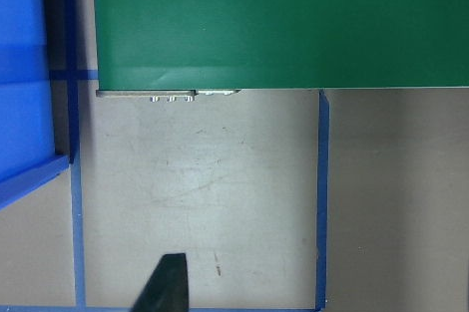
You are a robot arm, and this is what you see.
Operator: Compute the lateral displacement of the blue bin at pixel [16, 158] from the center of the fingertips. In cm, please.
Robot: left: 24.5 cm
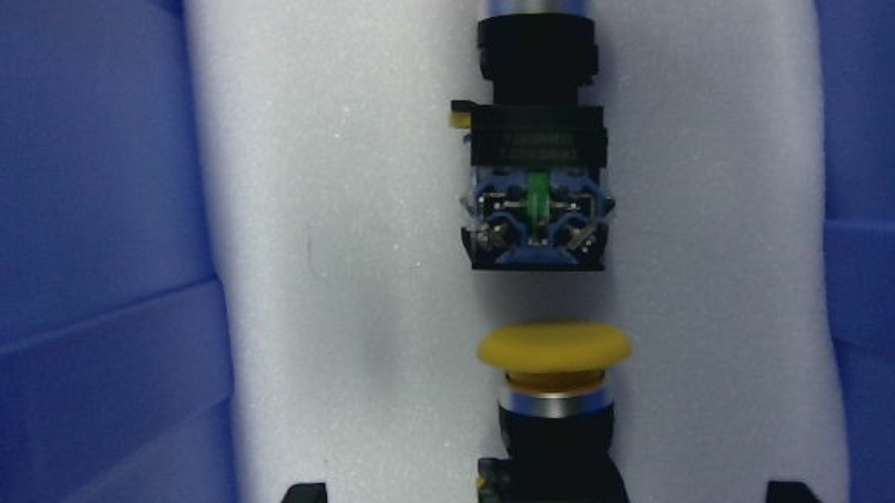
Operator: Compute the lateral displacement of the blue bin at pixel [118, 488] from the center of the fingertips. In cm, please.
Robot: left: 9.0 cm
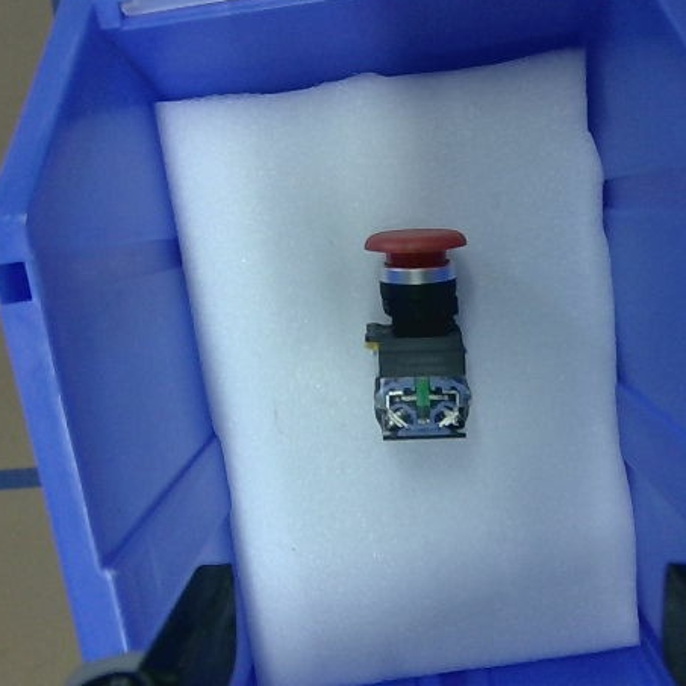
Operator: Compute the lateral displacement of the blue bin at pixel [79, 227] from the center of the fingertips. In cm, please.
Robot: left: 10.9 cm
